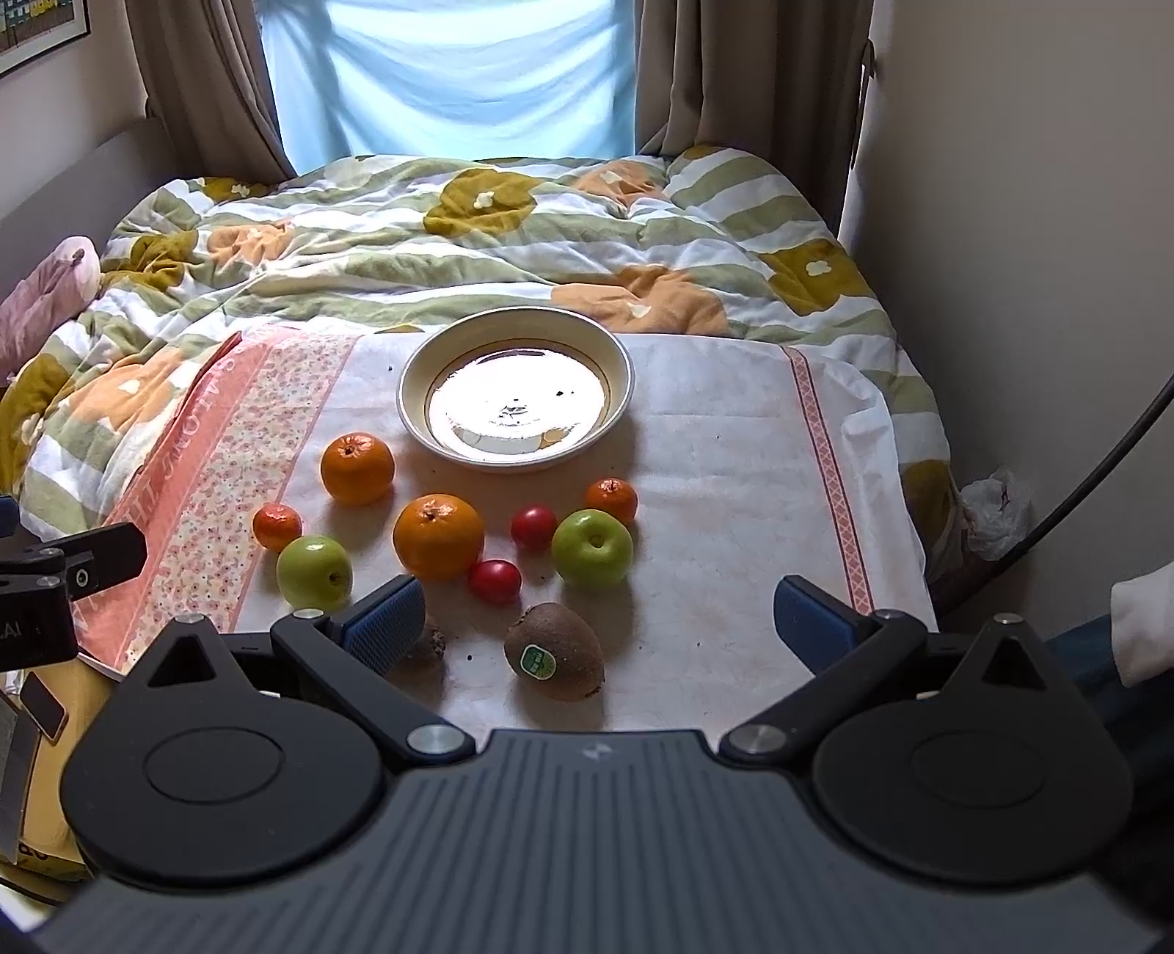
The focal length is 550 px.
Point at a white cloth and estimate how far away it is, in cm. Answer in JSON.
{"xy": [715, 452], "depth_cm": 44.2}
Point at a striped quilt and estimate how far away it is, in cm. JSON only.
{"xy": [698, 243], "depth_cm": 94.8}
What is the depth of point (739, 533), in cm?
39.0
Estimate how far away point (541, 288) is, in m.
0.879
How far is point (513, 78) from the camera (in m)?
1.325
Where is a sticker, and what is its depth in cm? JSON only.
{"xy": [536, 660], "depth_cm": 29.2}
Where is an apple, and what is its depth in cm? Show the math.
Pixel: (593, 544)
Edges: (551, 548), (632, 548)
Size in pixels = 632 − 551 = 81 px
True size ≈ 5.1 cm
Depth = focal length × true size ÷ size in pixels = 550 × 5.1 ÷ 81 = 34.6 cm
